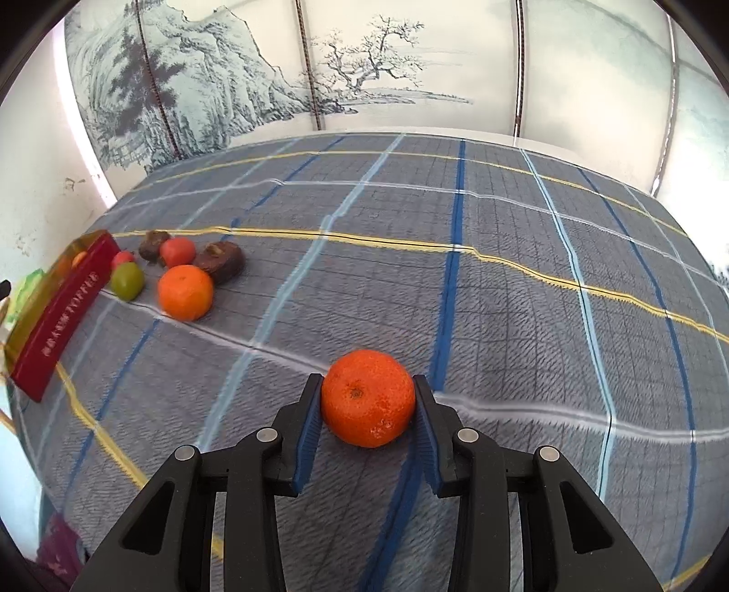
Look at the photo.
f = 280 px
Find the distance between pixel (143, 167) and the camera. A rough figure will do.
About 69 centimeters
Estimate how far pixel (443, 190) lies from pixel (451, 382) in the physical scene. A rough figure will do.
About 21 centimeters
Give me the range from the camera to pixel (372, 417). A rough figure will do.
About 10 centimeters
What's nearer the camera in this picture, pixel (443, 190) or pixel (451, 382)?
Pixel (451, 382)
Please give distance of pixel (417, 95) from pixel (240, 287). A rough figure will do.
About 60 centimeters
